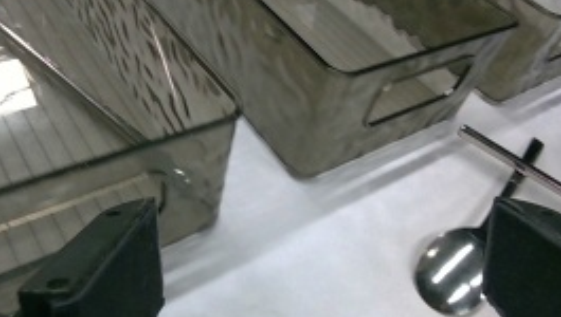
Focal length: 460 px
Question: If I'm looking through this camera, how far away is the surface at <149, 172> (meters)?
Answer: The image puts the surface at <149, 172> at a depth of 0.167 metres.

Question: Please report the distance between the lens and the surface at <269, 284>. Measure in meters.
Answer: In camera coordinates, the surface at <269, 284> has a depth of 0.214 metres.

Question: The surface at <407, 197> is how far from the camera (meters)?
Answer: From the lens, the surface at <407, 197> is about 0.270 metres away.

